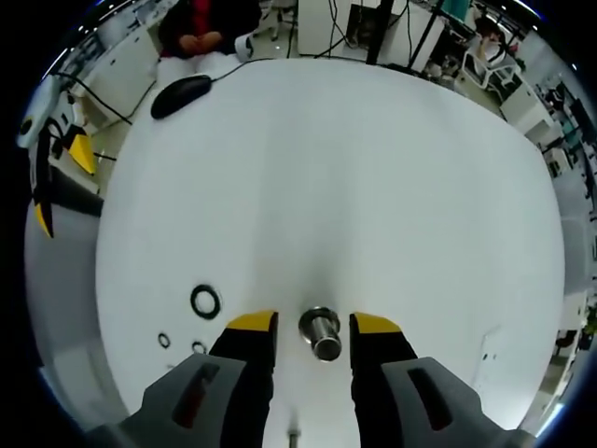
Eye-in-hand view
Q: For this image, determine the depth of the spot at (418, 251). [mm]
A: ~181 mm
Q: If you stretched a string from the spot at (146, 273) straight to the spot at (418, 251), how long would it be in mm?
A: ~299 mm
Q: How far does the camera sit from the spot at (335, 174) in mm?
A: ~196 mm
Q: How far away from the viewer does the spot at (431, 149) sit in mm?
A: ~208 mm
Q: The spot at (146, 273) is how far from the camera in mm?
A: ~168 mm
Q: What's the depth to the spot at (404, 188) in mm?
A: ~195 mm
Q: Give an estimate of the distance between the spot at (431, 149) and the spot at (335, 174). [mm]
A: ~145 mm
